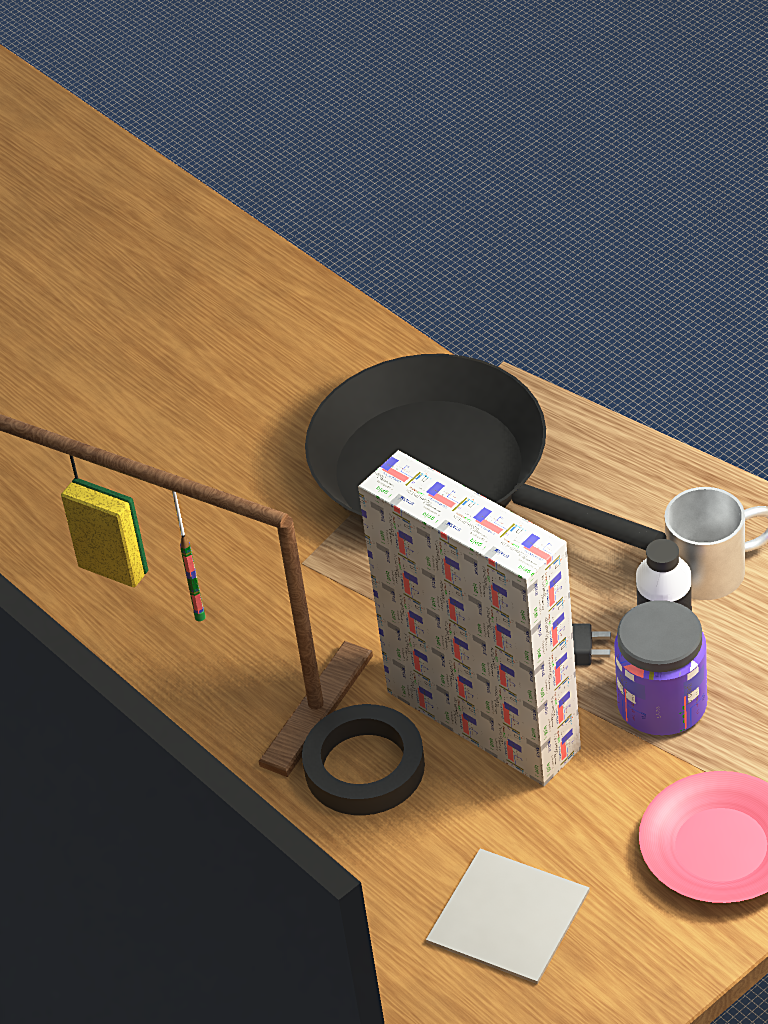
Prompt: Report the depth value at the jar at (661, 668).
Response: Close to 2.57 meters.

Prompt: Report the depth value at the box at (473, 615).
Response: Close to 2.50 meters.

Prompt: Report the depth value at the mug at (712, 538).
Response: Close to 2.79 meters.

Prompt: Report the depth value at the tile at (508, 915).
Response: Close to 2.51 meters.

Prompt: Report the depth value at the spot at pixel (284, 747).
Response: Close to 2.65 meters.

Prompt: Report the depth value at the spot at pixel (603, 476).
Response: Close to 2.87 meters.

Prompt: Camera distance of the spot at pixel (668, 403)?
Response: Looks like 3.85 meters.

